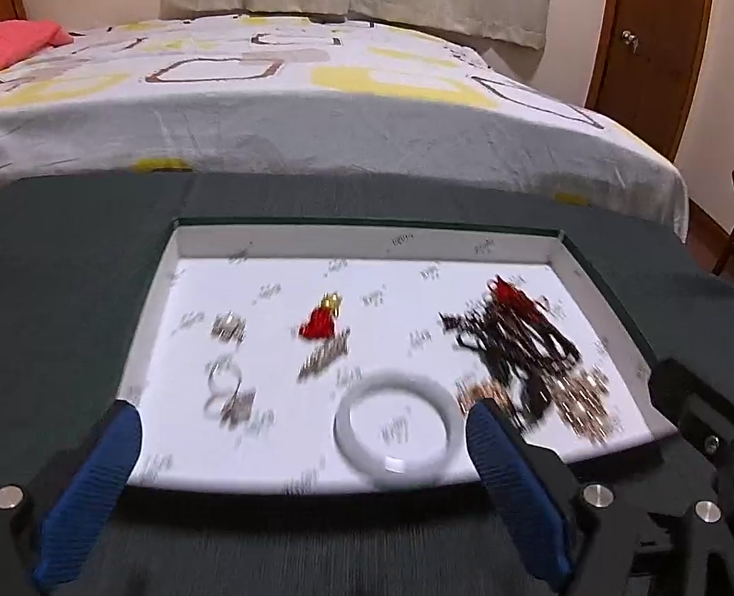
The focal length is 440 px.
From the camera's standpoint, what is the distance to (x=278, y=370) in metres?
0.251

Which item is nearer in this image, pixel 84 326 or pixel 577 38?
pixel 84 326

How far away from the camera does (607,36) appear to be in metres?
1.686

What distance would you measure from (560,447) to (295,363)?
168 mm

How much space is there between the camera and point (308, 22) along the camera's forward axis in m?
1.480

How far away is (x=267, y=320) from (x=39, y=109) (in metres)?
0.518

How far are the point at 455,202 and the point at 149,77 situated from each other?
1.684ft

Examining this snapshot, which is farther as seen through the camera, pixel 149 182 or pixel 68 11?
pixel 68 11

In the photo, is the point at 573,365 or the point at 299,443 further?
the point at 573,365

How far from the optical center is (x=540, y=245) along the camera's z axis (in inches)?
14.51

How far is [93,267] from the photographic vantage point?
0.297 m

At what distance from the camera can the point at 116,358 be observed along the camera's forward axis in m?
0.236

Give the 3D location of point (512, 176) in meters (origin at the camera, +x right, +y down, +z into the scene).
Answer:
(0.203, -0.164, 0.564)

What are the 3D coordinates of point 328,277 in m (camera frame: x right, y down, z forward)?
(-0.028, -0.016, 0.324)

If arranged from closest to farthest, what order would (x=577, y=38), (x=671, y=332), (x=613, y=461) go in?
(x=613, y=461)
(x=671, y=332)
(x=577, y=38)

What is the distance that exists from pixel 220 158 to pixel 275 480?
0.435 m

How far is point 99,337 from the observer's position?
0.245 metres

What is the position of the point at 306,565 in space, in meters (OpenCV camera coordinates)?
(-0.023, 0.119, 0.167)

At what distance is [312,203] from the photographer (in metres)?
0.453

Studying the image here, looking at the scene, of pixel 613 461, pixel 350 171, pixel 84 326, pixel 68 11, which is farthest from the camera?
pixel 68 11

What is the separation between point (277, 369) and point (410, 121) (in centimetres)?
39.3

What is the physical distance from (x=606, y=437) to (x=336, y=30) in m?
1.409

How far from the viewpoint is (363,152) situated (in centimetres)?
53.2
